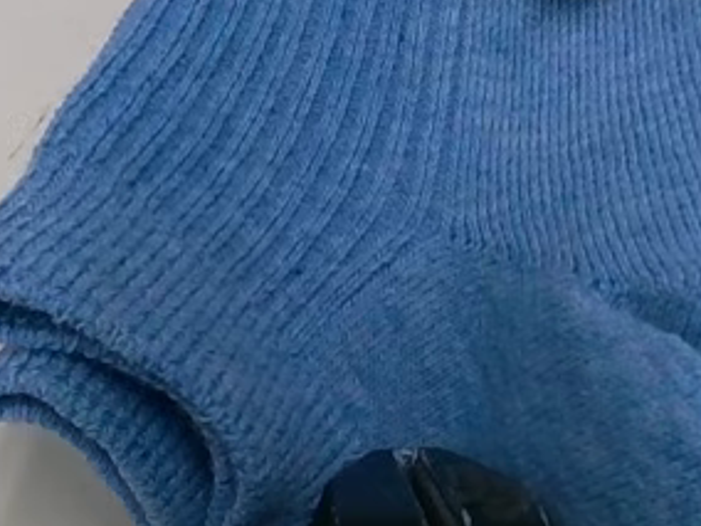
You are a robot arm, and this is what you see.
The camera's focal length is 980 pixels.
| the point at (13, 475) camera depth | 10.6 centimeters. |
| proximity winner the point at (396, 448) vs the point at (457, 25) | The point at (396, 448). |
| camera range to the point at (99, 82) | 10.7 centimeters. |
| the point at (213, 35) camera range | 11.7 centimeters. |
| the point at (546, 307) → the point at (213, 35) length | 5.0 centimeters. |
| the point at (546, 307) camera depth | 10.0 centimeters. |
